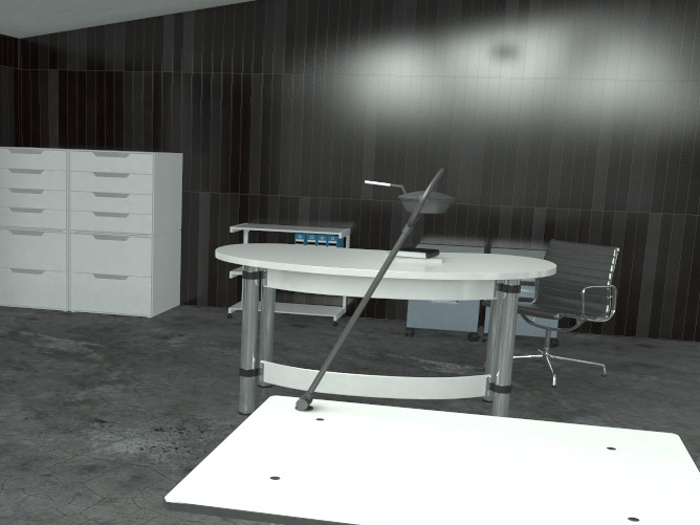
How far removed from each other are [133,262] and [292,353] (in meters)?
1.59

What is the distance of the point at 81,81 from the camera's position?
704 centimetres

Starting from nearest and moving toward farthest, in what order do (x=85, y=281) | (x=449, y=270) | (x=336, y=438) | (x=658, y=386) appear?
(x=336, y=438), (x=449, y=270), (x=658, y=386), (x=85, y=281)

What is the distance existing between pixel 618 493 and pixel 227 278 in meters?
5.59

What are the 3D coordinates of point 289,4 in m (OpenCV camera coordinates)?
(-0.44, -1.85, 6.75)

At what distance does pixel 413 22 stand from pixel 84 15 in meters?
2.32

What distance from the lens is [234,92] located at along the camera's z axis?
687 centimetres

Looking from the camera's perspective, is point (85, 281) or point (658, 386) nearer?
point (658, 386)

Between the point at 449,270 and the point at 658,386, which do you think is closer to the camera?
the point at 449,270

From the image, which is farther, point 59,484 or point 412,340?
point 412,340

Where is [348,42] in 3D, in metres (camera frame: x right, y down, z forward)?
(-0.01, -1.57, 6.71)

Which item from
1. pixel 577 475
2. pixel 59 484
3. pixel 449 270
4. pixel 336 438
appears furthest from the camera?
pixel 449 270

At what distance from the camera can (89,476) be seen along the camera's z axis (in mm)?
3378

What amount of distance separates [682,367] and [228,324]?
2959 mm

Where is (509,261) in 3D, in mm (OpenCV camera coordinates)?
(749, -4, 4414)

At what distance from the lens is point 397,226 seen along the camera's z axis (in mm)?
6787

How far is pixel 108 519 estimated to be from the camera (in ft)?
9.85

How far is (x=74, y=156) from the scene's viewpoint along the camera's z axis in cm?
649

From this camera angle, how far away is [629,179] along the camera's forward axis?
650cm

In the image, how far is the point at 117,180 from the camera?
6.46 m

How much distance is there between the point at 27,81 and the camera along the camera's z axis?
23.3 ft

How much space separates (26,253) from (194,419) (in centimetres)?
308

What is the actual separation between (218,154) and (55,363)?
2393 mm
